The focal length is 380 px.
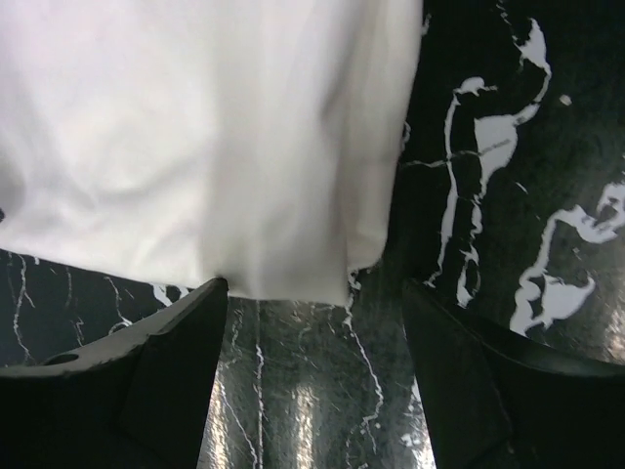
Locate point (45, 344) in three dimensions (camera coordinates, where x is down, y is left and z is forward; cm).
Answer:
(6.7, 17.1, 23.9)

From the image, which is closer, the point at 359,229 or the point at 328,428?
the point at 359,229

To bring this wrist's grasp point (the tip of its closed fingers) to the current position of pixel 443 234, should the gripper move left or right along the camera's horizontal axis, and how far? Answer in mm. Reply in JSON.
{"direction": "right", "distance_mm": 49}

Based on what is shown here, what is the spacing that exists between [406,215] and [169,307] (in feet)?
0.292

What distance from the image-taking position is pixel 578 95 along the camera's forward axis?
11.8cm

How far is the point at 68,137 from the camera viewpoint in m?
0.161

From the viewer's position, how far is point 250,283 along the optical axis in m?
0.155

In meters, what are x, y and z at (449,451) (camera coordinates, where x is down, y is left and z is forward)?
(0.054, -0.034, 0.095)

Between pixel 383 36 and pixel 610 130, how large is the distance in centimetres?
7.7

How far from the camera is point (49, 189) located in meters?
0.172

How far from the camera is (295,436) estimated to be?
0.196m

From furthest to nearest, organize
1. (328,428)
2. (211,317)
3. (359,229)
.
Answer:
1. (328,428)
2. (359,229)
3. (211,317)

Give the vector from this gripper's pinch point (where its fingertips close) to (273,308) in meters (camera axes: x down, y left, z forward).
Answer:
(0.013, 0.018, 0.027)

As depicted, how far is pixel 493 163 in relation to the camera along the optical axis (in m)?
0.131

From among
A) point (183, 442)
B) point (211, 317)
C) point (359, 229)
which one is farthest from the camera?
point (359, 229)

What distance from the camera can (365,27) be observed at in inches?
4.70

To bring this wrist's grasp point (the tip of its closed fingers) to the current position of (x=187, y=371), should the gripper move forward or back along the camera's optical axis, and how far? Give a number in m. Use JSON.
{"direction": "back", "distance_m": 0.047}

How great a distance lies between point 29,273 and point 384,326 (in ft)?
0.683

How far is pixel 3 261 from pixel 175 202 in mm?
154

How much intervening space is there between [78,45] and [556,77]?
17.4 centimetres

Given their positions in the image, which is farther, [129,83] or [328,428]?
[328,428]

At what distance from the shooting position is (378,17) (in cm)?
11.9

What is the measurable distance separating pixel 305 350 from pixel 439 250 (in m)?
0.078

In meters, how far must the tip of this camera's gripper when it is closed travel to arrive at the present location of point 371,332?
0.036

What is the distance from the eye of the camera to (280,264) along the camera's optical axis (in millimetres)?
149

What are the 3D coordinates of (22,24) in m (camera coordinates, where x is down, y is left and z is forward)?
(-0.087, 0.119, 0.154)
